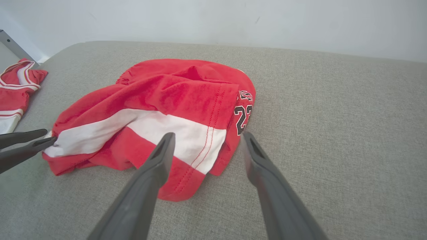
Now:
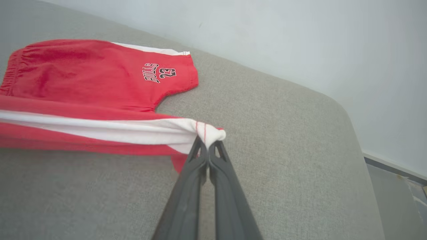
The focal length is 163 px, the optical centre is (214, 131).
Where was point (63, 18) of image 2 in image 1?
[119, 53]
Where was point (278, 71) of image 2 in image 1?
[373, 49]
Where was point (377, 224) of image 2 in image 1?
out of view
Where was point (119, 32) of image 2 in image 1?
[176, 52]
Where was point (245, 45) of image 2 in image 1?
[321, 25]
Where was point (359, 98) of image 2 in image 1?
out of view
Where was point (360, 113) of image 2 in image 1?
out of view
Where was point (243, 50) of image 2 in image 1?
[319, 33]
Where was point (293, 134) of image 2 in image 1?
out of view
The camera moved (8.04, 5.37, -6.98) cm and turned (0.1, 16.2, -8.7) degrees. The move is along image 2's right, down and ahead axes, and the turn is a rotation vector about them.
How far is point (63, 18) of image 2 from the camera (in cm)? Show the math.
In image 1: (119, 53)
Lens distortion: too large to triangulate
Depth ≈ 36.0 cm
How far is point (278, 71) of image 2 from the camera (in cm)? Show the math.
In image 1: (373, 49)
Lens distortion: too large to triangulate
Depth ≈ 55.4 cm
